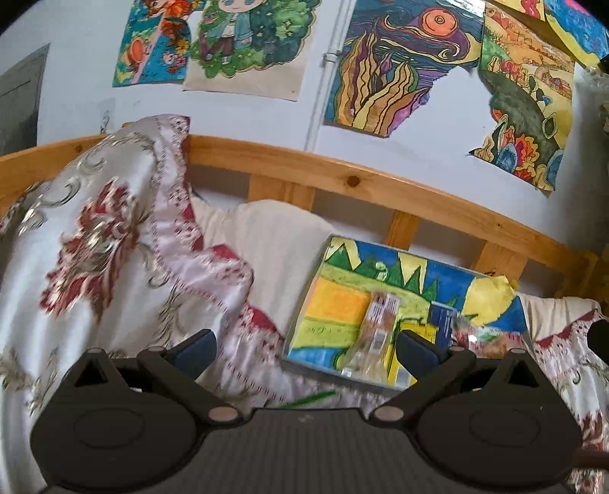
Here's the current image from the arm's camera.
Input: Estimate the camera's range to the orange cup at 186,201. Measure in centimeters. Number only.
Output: no orange cup visible
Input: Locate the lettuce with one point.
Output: lettuce not visible
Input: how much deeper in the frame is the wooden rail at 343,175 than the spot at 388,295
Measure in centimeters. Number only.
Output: 7.4
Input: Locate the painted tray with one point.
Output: 327,304
